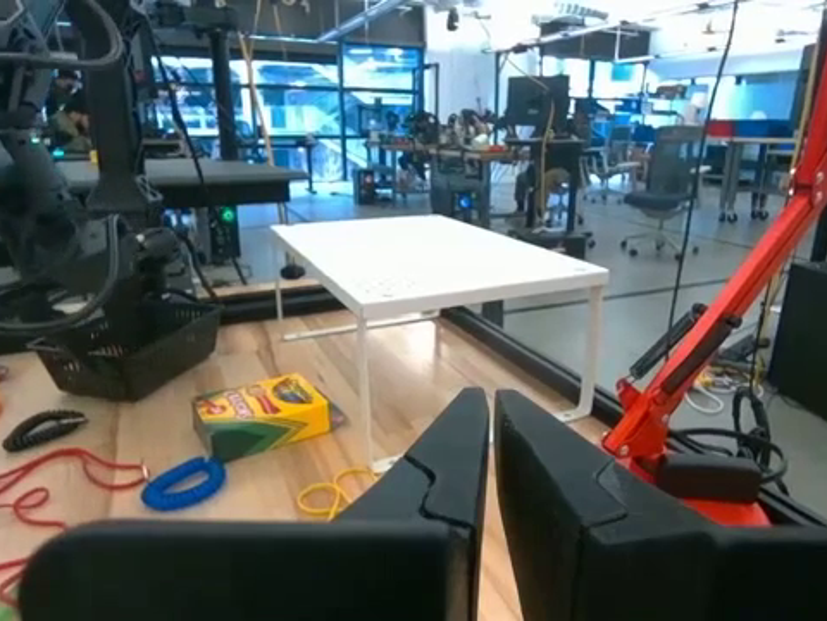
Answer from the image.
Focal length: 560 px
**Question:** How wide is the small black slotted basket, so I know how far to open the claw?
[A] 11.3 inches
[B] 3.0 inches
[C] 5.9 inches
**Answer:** B

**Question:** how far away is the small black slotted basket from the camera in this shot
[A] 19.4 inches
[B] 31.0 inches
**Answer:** A

